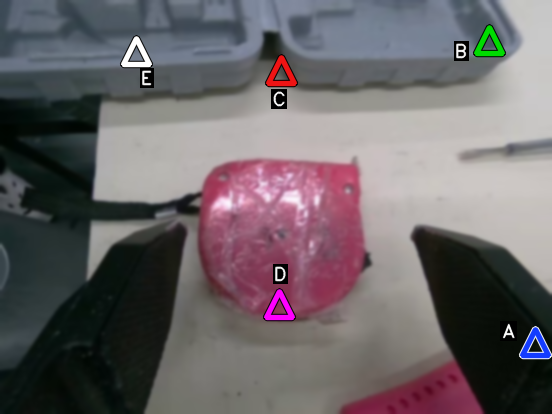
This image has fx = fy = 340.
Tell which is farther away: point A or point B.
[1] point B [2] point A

[1] point B

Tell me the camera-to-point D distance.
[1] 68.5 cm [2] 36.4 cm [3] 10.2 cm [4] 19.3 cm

[3] 10.2 cm

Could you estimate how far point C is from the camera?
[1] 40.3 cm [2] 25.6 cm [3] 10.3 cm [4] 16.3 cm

[4] 16.3 cm

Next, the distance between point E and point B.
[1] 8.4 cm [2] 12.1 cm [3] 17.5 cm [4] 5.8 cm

[3] 17.5 cm

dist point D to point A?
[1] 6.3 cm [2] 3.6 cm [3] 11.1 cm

[1] 6.3 cm

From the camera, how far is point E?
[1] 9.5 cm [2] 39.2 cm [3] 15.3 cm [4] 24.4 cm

[3] 15.3 cm

